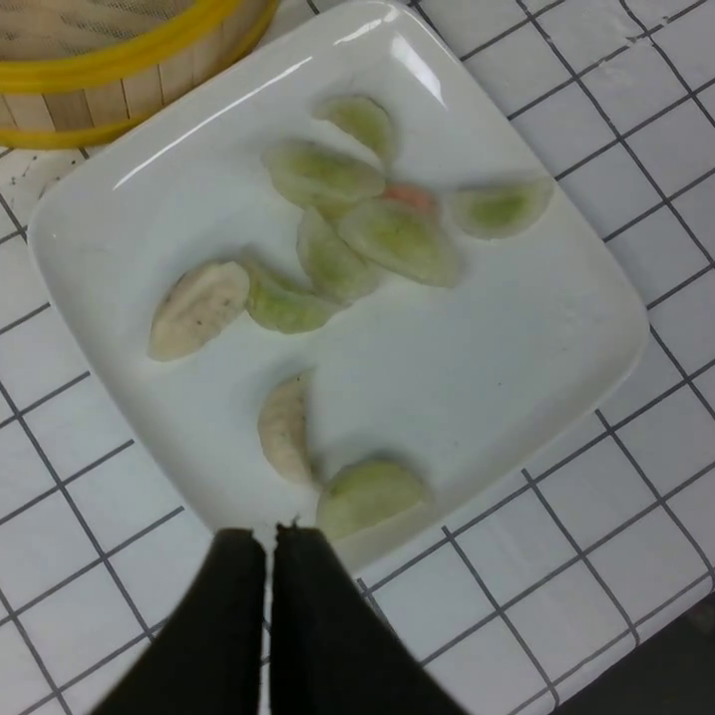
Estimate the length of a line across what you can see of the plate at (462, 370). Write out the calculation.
Real span ~ 23.3 cm
Opposite edges: (197, 88), (475, 495)
Span in the image = sqrt((475 - 197)**2 + (495 - 88)**2) = 493 px
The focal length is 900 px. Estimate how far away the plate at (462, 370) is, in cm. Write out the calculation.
Distance = focal length * real span / span in the image = 900 * 23.3 / 493 = 42.5 cm
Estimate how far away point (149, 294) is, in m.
0.434
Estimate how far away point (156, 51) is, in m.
0.390
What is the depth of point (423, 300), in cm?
43.2
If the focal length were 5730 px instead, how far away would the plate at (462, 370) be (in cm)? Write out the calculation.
Distance = focal length * real span / span in the image = 5730 * 23.3 / 493 = 270.8 cm
